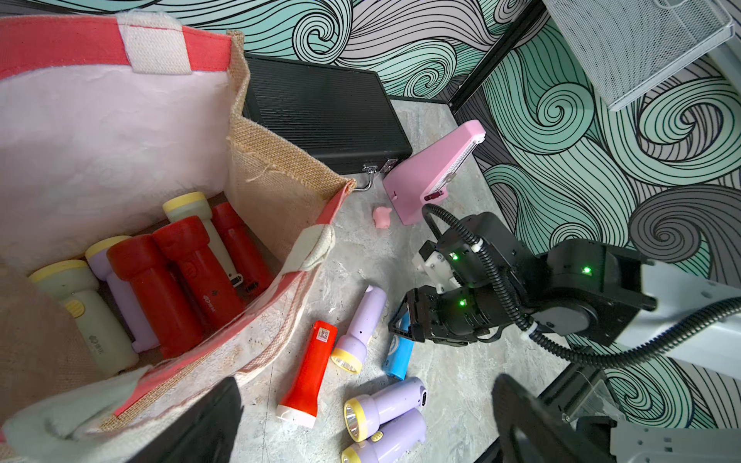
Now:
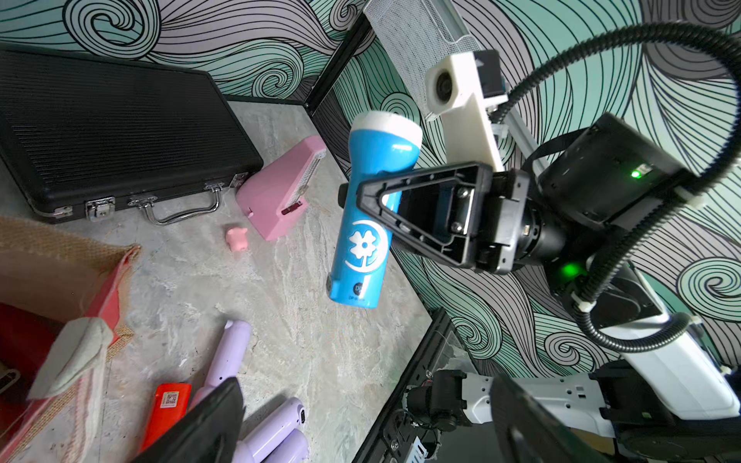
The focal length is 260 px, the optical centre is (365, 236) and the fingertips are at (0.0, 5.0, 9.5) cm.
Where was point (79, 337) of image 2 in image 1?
[318, 235]
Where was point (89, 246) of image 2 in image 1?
[325, 174]
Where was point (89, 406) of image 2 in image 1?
[304, 299]
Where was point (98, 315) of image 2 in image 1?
[329, 223]
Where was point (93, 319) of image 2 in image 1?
[326, 225]
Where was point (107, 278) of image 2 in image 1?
[327, 203]
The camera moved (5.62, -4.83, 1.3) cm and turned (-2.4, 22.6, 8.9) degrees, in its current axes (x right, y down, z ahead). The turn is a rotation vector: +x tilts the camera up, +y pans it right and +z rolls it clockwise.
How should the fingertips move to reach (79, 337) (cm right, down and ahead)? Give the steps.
Same point in image 1: (318, 235)
Lens distortion: small
With the camera's turn undone = (318, 235) rotated by (2.4, -22.6, -8.9) degrees = (197, 240)
Shift in x = 197 - 79 = 118 px
Pixels from centre = 197 - 365 = -168 px
Depth = (focal length * move right - pixels from centre * move ahead) / shift = (260 * 5.62 - (-168) * 1.3) / 118 = (1461.2 - (-218.4)) / 118 = 1679.6 / 118 = 14.2 cm
Right of the camera ~ -15.7 cm
Down from the camera ~ 5.2 cm
Offset = (right, down, depth) - fingertips = (-15.7, 5.2, 14.2) - (0.0, 5.0, 9.5) = (-15.7, 0.2, 4.7) cm
Between the fingers? no
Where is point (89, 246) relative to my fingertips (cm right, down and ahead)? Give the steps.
Same point in image 1: (325, 174)
Lens distortion: small
With the camera's turn undone = (325, 174) rotated by (2.4, -22.6, -8.9) degrees = (193, 168)
Shift in x = 193 - 89 = 104 px
Pixels from centre = 193 - 365 = -172 px
Depth = (focal length * move right - pixels from centre * move ahead) / shift = (260 * 5.62 - (-172) * 1.3) / 104 = (1461.2 - (-223.6)) / 104 = 1684.8 / 104 = 16.2 cm
Right of the camera = (x - centre x) * depth / focal length = (89 - 365) * 16.2 / 260 = -17.2 cm
Down from the camera = (y - centre y) * depth / focal length = (246 - 236) * 16.2 / 260 = 0.6 cm
Offset = (right, down, depth) - fingertips = (-17.2, 0.6, 16.2) - (0.0, 5.0, 9.5) = (-17.2, -4.4, 6.7) cm
Between the fingers? no
